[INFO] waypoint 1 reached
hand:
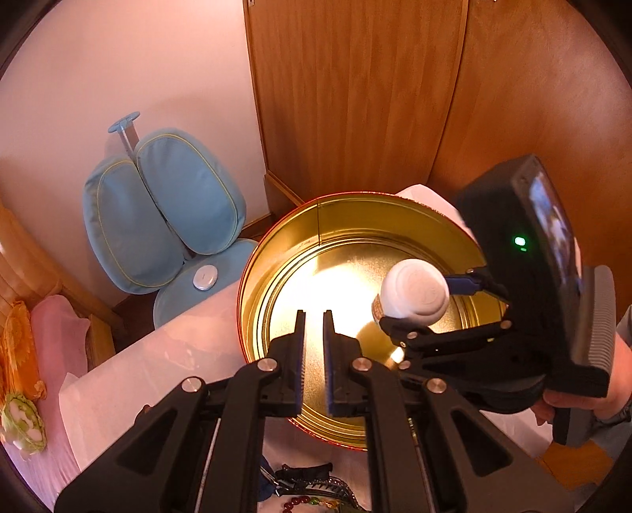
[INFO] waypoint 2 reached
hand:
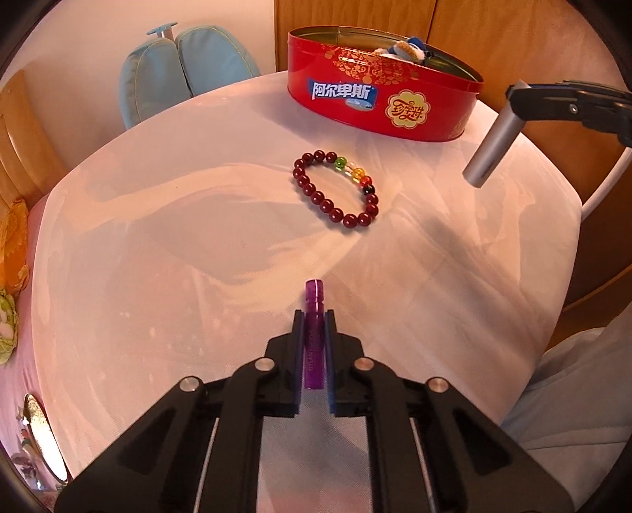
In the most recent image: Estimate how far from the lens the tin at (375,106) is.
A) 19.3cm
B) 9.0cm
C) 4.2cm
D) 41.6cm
A
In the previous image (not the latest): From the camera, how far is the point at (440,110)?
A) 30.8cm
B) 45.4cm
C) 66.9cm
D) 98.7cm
A
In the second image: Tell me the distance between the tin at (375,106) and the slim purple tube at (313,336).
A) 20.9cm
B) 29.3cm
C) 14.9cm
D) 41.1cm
A
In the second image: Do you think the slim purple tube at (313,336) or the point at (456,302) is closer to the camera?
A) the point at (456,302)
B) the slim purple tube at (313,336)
B
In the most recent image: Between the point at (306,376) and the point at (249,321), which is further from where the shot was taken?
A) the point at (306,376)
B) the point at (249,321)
B
